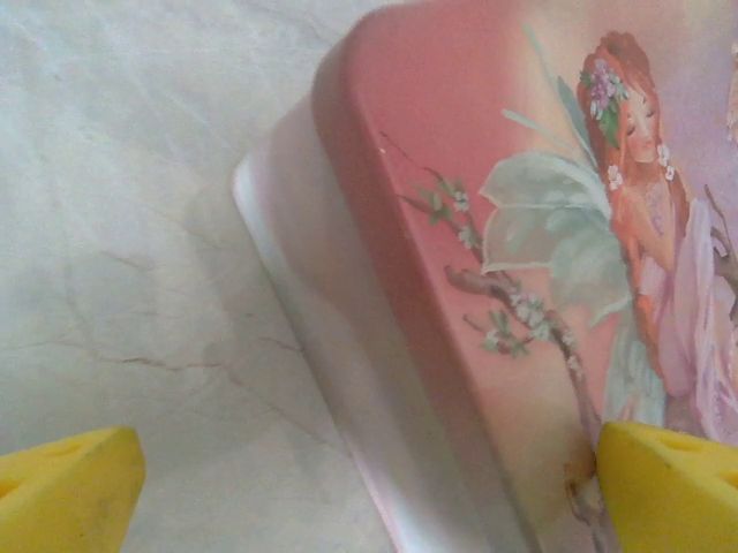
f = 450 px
Distance of point (421, 383) from camera < 4.8 cm? (yes/no)
No.
what is the distance from camera to point (45, 122) minus the distance to point (608, 416)
A rough figure will do. Use a full sentence.
In this image, point (45, 122) is behind point (608, 416) by roughly 2 cm.
the depth at point (611, 494)? A rough figure will do. Use a full sentence.
Point (611, 494) has a depth from the camera of 9 cm.
Give me the depth of point (731, 211). A rough figure will do. Use a full sentence.
From where the picture was taken, point (731, 211) is about 13 cm away.
Please report the distance between the lens and point (37, 142). A rough figure will do. Use a full sentence.
The distance from the camera to point (37, 142) comes out to 12 cm.
Please report the distance between the lens and point (546, 523). A rough figure will do. Use a full sentence.
From the lens, point (546, 523) is about 9 cm away.
